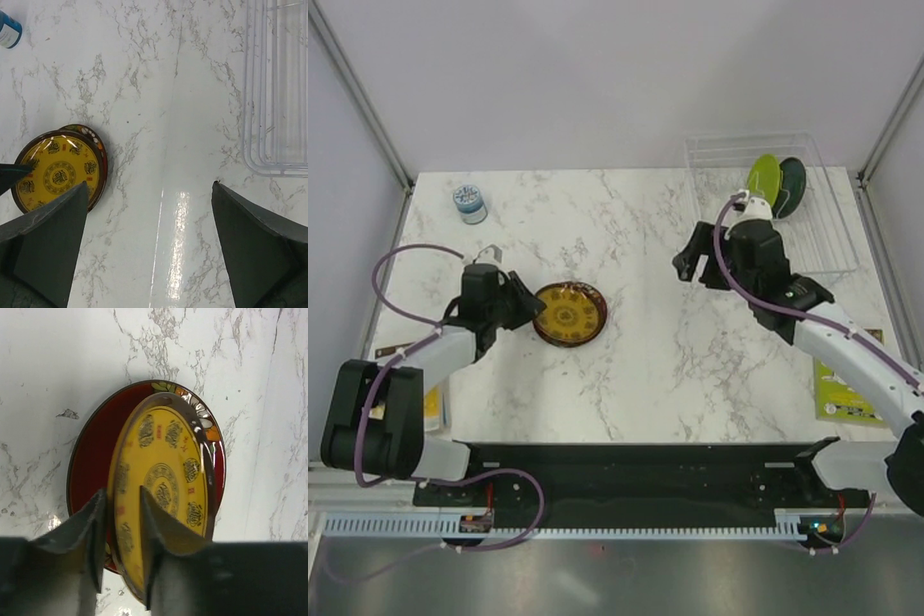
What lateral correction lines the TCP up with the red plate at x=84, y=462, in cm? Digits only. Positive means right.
-2.5

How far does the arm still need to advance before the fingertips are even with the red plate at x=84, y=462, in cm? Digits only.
2.5

